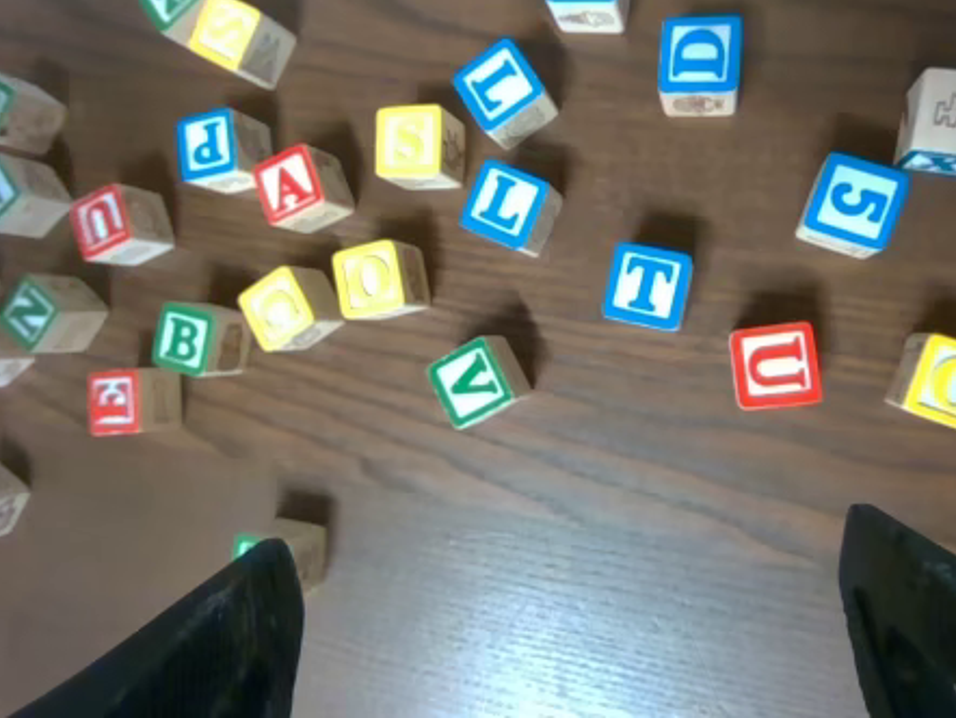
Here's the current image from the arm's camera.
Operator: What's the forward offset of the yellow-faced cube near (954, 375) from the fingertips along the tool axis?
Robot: Projected onto the approach axis, the distance from the fingertips to the yellow-faced cube near (954, 375) comes to 14.8 cm.
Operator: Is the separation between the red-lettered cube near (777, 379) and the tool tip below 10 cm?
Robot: no
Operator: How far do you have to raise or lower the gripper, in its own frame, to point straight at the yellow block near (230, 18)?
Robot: The TCP, moving up or down in the gripper's own frame to center on the yellow block near (230, 18), needs to go 6.7 cm up.
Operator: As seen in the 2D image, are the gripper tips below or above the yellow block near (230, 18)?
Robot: The gripper tips appear below the yellow block near (230, 18) in the 2D image.
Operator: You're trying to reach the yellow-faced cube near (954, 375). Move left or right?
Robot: In the photo, the yellow-faced cube near (954, 375) is found to the right of the gripper.
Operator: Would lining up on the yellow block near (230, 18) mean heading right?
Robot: no
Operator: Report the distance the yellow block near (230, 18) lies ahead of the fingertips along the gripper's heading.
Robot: The remaining forward travel before the fingers are even with the yellow block near (230, 18) is 28.0 cm.
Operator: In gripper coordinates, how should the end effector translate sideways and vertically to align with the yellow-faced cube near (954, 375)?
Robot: To center the yellow-faced cube near (954, 375) on the tool axis, the gripper moves 14.4 cm right and 4.8 cm down.
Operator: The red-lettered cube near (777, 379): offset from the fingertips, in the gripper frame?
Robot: In the end effector's own frame, reaching the red-lettered cube near (777, 379) takes a move of 8.5 cm right, 5.7 cm down and 16.0 cm forward.
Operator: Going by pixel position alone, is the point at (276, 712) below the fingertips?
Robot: Yes.
